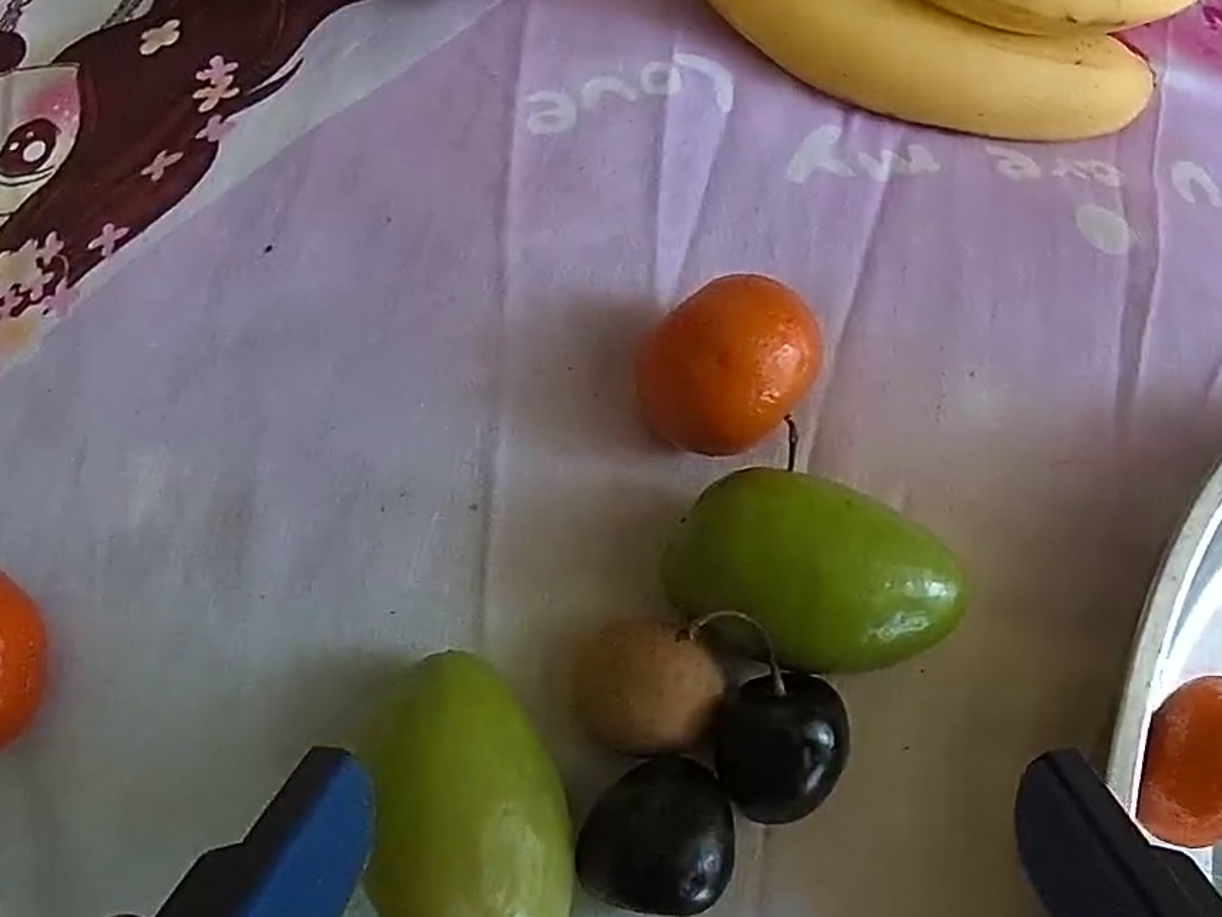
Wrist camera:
A grasp on the small brown fruit @ (649,689) requires a jaw opening of about 0.025 m.
Relative to the camera, the small brown fruit @ (649,689) sits at a depth of 0.148 m.
